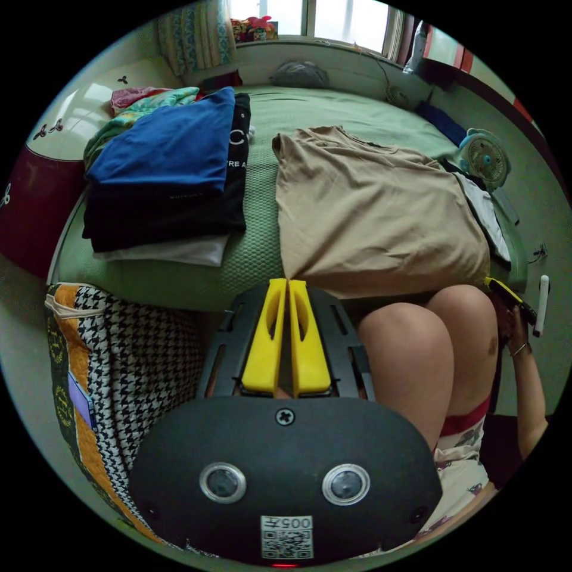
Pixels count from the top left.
Of pixel 167,315 and pixel 252,199, the lower depth value goes to pixel 252,199.
Of pixel 200,276 and pixel 274,421, the more distant from the viewpoint is pixel 200,276.
Measured from the camera, pixel 287,405 is two inches away.
